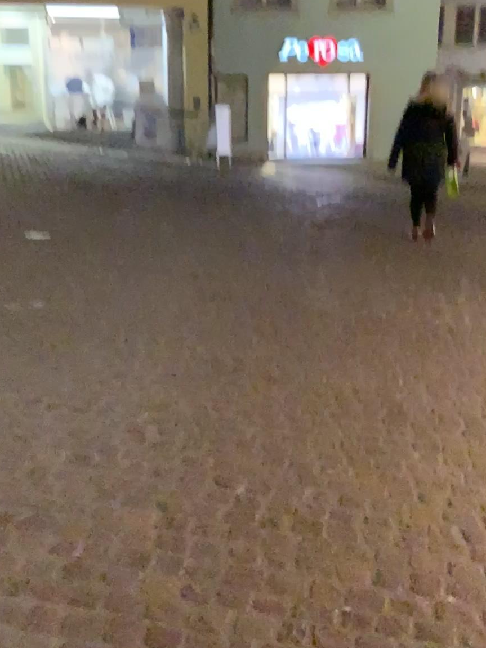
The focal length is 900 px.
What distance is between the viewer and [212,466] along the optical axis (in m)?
3.07

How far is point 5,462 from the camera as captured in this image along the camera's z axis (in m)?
2.99

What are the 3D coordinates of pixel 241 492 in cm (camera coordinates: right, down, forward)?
(0, 54, 291)

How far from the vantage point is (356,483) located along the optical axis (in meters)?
3.03

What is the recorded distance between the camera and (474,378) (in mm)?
4176

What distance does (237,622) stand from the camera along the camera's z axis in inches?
86.8

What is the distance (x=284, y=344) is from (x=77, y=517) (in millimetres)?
2060

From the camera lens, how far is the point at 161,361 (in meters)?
4.15

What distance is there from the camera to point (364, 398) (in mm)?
3821

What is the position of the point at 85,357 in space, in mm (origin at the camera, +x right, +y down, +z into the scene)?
(-722, 152, 4129)

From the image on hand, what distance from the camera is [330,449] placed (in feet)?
10.8

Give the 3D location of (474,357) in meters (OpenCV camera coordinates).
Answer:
(1.14, 0.16, 4.48)

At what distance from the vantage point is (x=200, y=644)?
2.11m
